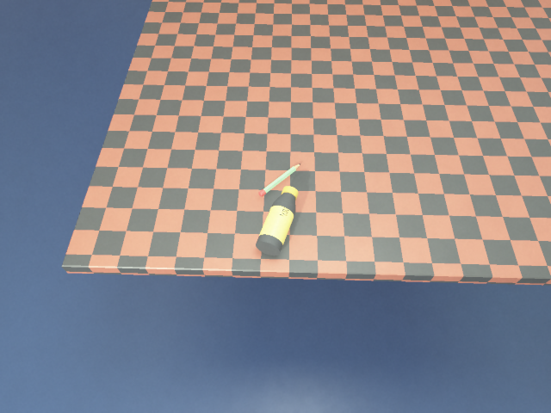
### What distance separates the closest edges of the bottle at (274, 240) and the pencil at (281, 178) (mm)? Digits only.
27

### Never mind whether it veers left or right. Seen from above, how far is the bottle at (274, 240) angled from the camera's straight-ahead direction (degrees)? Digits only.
19

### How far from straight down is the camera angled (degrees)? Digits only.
34

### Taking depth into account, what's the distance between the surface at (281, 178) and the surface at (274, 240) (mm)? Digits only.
160

